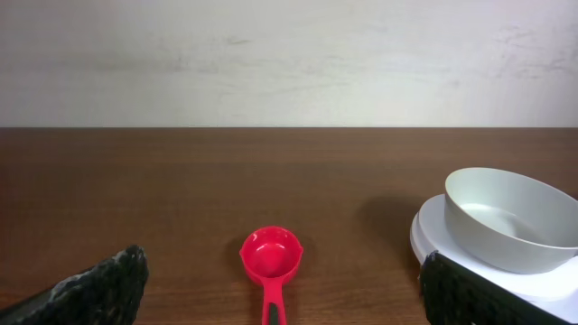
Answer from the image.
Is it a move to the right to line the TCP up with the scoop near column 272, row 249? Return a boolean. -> False
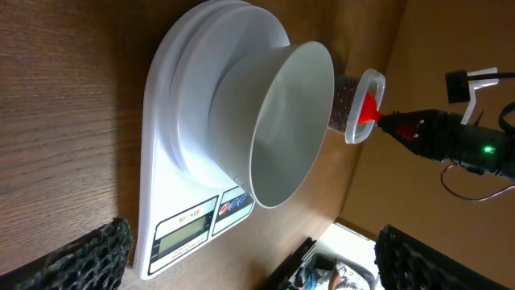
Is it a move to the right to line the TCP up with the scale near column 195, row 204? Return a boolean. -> False
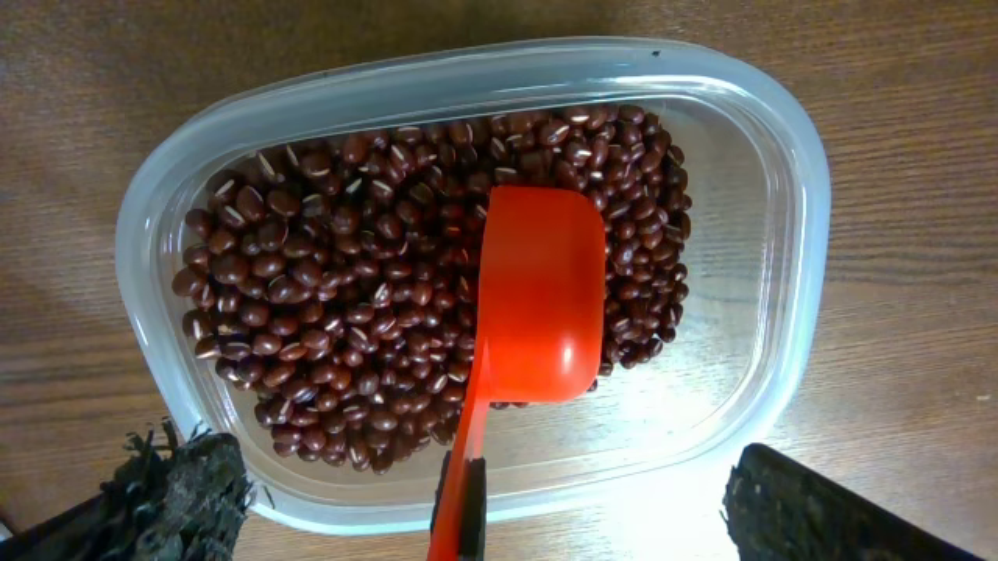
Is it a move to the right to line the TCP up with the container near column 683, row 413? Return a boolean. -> True
